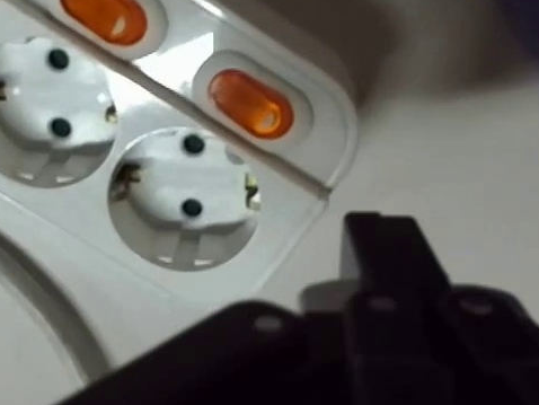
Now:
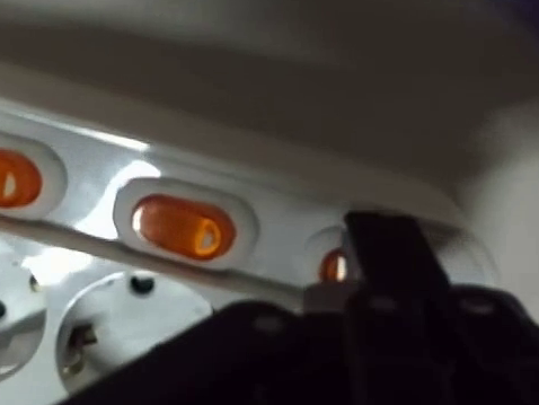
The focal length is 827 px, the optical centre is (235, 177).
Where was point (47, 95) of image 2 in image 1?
out of view
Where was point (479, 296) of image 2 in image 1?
on the gripper
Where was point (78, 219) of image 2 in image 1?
out of view
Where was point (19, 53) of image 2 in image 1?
out of view
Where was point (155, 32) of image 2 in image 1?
out of view
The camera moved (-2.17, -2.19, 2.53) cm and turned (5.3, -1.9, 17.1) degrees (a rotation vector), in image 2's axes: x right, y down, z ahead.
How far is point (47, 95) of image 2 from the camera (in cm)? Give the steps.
In image 1: out of view, so can't triangulate
Depth by eye ≈ 17.8 cm
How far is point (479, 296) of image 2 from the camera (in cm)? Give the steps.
In image 1: it moves with the camera, so can't triangulate
Depth by eye ≈ 13.0 cm
